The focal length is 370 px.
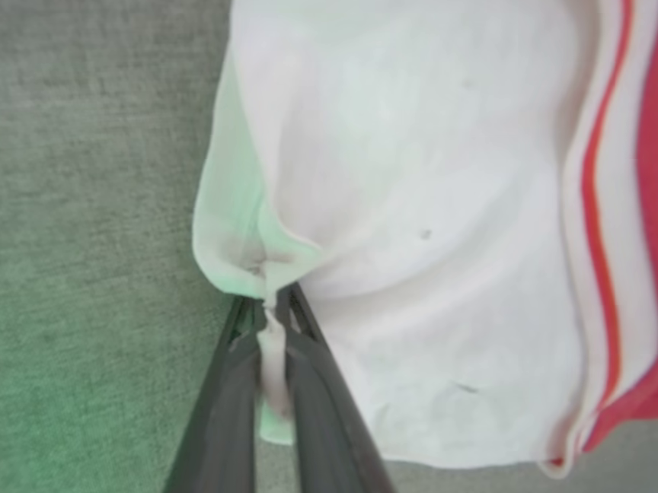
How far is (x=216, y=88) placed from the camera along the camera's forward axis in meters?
0.075

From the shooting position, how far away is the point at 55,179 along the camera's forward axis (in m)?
0.070

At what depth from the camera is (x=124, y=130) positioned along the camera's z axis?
72mm

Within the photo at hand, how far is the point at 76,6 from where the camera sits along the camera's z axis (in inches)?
2.53

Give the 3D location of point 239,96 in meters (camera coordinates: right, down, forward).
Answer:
(-0.018, -0.031, 0.075)

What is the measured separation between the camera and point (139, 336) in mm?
84

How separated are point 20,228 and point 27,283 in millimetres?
13

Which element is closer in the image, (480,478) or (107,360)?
(107,360)

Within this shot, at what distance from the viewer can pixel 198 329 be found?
87 millimetres

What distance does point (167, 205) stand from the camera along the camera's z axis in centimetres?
7.8

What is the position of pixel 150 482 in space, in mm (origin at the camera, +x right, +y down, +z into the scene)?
(-48, 64, 96)

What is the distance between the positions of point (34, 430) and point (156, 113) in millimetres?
83

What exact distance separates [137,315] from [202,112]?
0.160ft

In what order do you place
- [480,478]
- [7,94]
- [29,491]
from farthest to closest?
[480,478], [29,491], [7,94]

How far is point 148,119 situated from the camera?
0.239ft

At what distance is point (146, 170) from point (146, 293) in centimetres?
2.8

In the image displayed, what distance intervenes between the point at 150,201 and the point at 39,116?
2.8 cm

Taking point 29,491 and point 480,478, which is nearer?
point 29,491

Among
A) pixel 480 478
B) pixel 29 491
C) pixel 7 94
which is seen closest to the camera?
pixel 7 94

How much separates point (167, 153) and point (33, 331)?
5.2 centimetres

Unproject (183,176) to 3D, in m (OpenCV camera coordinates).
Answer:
(-0.031, -0.015, 0.077)

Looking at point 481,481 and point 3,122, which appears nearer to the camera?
point 3,122

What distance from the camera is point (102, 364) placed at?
0.083 meters
